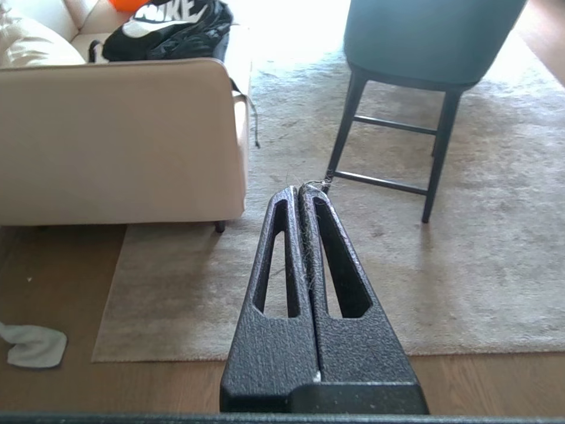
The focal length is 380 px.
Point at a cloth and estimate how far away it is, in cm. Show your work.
Pixel: (32, 344)
Edges: (25, 367), (30, 325)
Size in pixels = sqrt((30 - 25)**2 + (367 - 325)**2) = 42 px
Actual size ~ 12.1 cm
Distance from the camera = focal length * actual size / size in pixels = 380 * 12.1 / 42 = 109.5 cm
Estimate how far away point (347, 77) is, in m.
1.94
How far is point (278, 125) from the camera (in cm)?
170.9
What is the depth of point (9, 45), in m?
1.00
